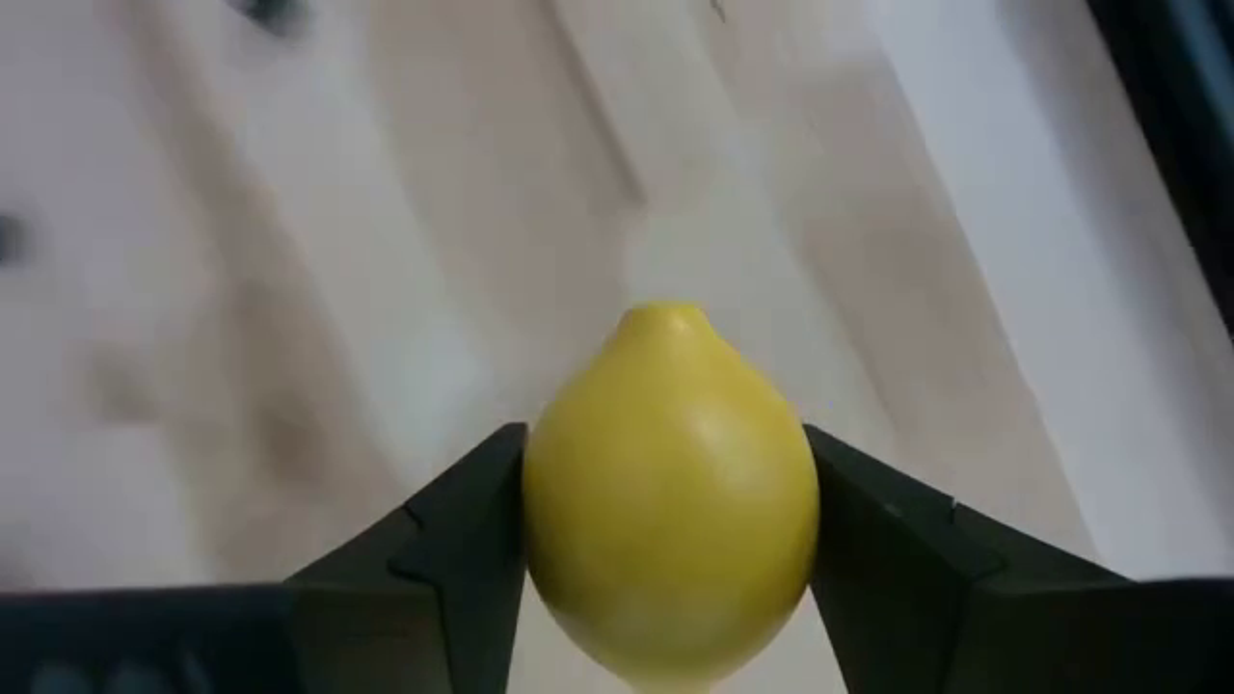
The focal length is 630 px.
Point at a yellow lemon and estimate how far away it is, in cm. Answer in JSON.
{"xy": [670, 482], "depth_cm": 7.6}
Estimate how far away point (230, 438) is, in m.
0.176
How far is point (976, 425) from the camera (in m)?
0.170
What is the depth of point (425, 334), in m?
0.175
